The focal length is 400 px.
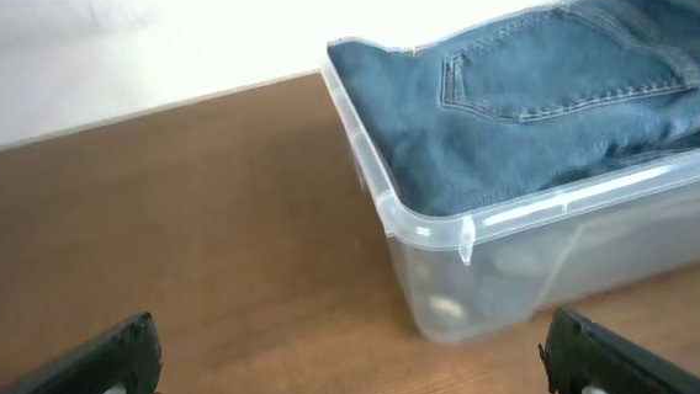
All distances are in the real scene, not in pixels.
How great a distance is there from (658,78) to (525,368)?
8.20 inches

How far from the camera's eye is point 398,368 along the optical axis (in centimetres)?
26.1

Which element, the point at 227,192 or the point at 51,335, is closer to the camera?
the point at 51,335

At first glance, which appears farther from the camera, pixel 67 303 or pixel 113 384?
pixel 67 303

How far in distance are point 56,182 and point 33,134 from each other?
0.145 m

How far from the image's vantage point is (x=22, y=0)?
0.474 metres

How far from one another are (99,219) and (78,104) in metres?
0.237

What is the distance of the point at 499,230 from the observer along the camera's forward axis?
0.565ft

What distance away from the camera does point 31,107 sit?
54.8cm

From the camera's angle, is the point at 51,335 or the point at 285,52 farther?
the point at 285,52

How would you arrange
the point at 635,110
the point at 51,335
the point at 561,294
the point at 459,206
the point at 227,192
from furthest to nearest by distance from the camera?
the point at 227,192 → the point at 51,335 → the point at 561,294 → the point at 635,110 → the point at 459,206

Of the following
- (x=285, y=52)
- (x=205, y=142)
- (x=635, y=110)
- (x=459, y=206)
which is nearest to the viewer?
(x=459, y=206)

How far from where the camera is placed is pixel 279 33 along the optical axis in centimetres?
56.2

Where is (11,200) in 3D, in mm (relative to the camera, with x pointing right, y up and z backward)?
(-399, -4, -474)

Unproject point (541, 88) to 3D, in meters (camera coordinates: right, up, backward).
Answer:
(0.139, 0.079, -0.284)

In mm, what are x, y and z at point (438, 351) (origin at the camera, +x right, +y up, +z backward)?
(59, -102, -265)

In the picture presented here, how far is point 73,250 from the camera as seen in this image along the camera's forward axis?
1.288ft

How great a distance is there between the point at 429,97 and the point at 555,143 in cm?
11.6

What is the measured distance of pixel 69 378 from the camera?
0.067m

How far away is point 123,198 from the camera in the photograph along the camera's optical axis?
0.443m

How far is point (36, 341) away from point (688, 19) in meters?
0.573

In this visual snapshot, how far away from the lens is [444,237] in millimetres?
173

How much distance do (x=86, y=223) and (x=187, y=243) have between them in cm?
13.3
